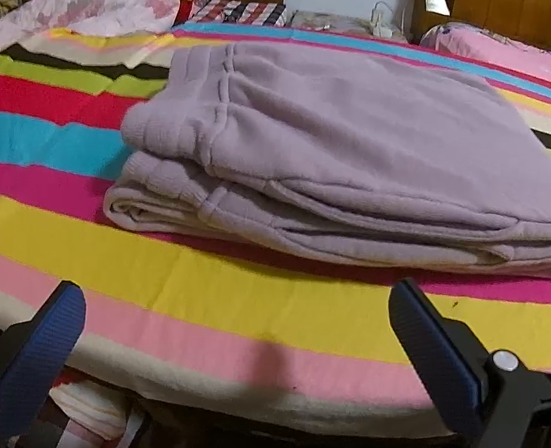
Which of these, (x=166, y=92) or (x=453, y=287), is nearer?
(x=453, y=287)

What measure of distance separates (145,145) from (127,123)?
0.02 metres

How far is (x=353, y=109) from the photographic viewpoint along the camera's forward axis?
232 mm

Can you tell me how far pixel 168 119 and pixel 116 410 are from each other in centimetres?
24.0

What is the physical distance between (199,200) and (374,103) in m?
0.14

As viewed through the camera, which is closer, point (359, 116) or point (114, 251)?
point (114, 251)

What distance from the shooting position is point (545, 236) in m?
0.17

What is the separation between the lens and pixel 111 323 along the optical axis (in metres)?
0.16

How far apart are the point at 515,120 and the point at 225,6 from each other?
55.59 inches

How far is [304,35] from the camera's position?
529 mm

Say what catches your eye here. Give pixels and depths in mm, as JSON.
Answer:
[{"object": "lilac fleece pants", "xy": [353, 153], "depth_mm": 190}, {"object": "striped blanket", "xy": [14, 206], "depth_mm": 207}]

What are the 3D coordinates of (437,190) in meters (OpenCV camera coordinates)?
(0.083, -0.015, 0.175)

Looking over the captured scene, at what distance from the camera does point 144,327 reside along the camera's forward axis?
0.16m

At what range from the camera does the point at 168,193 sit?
18.2cm

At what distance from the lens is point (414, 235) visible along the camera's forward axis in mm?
167

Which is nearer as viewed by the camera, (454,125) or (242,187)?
(242,187)

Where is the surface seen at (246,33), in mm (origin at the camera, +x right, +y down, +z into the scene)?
(-41, -293, 516)

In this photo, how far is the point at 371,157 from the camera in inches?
7.40
